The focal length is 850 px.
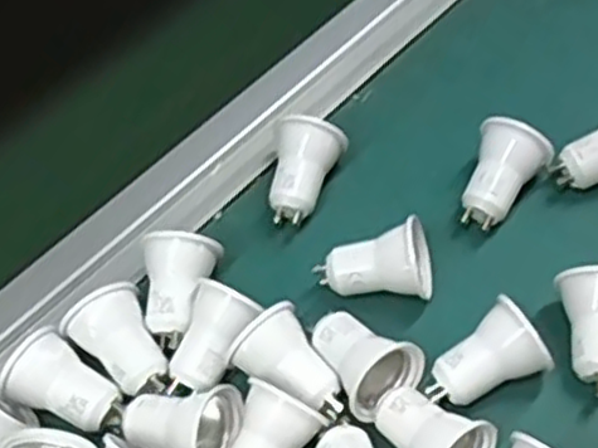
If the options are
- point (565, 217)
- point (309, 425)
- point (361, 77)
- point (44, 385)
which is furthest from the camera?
point (361, 77)

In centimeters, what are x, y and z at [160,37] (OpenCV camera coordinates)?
(-13.3, -18.0, 84.6)

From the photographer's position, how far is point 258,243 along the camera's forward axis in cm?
38.7

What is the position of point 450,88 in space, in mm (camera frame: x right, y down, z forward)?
(76, -68, 423)

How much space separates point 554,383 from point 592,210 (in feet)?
0.282

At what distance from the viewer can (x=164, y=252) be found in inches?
13.77

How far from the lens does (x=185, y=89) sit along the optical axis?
0.882m

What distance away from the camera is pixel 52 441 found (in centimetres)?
31.7

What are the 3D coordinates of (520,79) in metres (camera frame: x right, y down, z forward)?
(0.111, -0.072, 0.422)

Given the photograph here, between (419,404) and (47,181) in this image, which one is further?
(47,181)

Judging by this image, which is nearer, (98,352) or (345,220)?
(98,352)

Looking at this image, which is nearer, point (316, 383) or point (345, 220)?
point (316, 383)

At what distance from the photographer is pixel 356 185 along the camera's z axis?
1.293 ft

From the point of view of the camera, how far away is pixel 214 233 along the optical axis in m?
0.391

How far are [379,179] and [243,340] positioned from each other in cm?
11.3

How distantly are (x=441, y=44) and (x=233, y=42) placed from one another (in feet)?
1.480

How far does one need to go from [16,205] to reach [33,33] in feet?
0.565

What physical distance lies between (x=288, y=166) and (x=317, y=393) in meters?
0.108

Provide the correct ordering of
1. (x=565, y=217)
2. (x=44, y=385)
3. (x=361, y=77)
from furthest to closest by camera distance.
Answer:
(x=361, y=77)
(x=565, y=217)
(x=44, y=385)

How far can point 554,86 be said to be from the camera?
1.375ft

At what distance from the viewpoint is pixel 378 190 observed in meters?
0.393

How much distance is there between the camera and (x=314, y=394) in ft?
1.036

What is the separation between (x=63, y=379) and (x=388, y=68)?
8.70 inches
